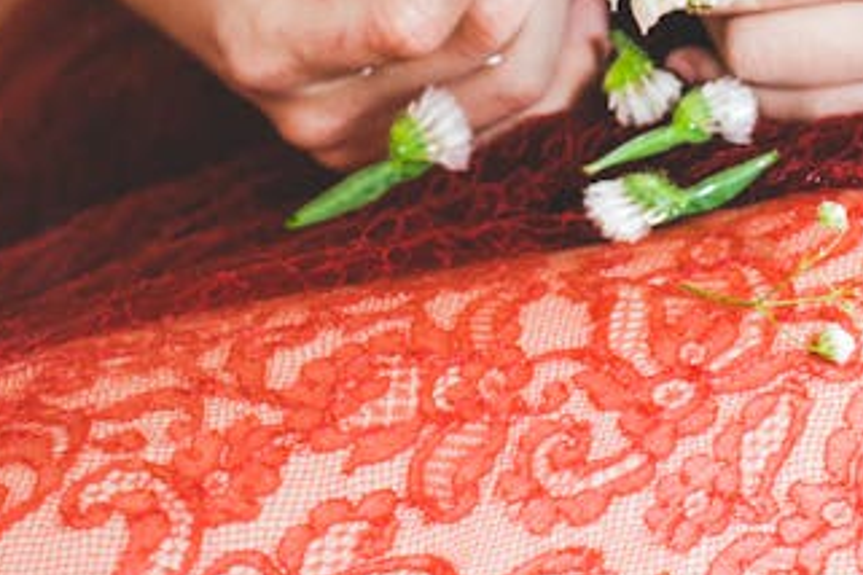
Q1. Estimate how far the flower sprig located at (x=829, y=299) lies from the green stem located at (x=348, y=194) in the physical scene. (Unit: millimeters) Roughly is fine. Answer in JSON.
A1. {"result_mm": 143}

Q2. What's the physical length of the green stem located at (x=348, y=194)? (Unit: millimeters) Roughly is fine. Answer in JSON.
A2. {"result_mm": 34}

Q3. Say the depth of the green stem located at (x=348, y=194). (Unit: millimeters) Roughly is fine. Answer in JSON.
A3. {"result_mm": 767}

